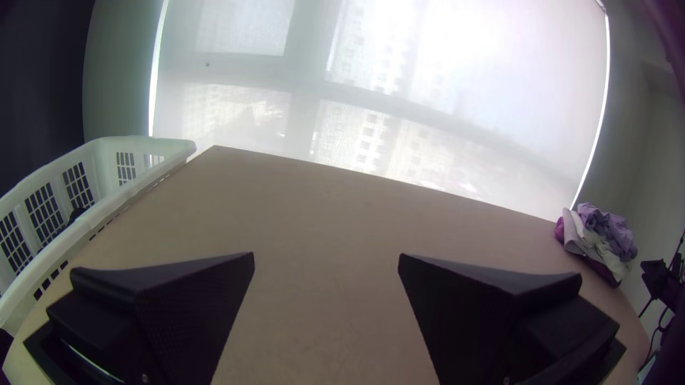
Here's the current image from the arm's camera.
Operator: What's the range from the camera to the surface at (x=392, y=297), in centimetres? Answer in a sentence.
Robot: The z-distance from the camera to the surface at (x=392, y=297) is 23 cm.
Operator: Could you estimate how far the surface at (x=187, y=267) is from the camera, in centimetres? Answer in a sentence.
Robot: The range from the camera to the surface at (x=187, y=267) is 6 cm.
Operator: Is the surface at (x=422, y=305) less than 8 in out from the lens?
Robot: Yes
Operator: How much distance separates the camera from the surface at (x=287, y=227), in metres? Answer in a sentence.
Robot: Relative to the camera, the surface at (x=287, y=227) sits at a depth of 0.30 m.
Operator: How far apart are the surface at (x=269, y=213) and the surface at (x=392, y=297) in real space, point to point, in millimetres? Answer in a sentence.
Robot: The distance from the surface at (x=269, y=213) to the surface at (x=392, y=297) is 182 mm.
